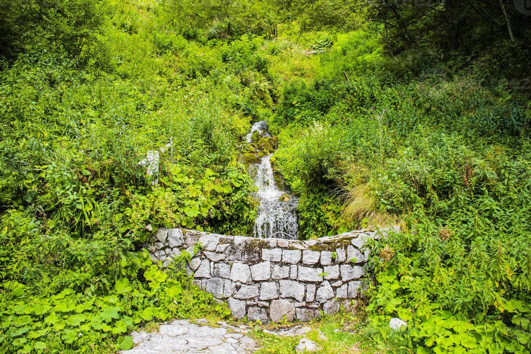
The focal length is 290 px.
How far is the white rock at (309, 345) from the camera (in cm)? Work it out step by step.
Edges: (295, 350), (320, 347)
Real span ≈ 33.5 cm
Span in pixels = √((320 − 295)² + (350 − 347)²) = 25 px
Depth = focal length × real span ÷ span in pixels = 290 × 33.5 ÷ 25 = 388.6 cm
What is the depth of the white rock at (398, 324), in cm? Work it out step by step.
Edges: (389, 324), (407, 324)
Real span ≈ 26.0 cm
Span in pixels = 407 − 389 = 18 px
Depth = focal length × real span ÷ span in pixels = 290 × 26.0 ÷ 18 = 418.9 cm
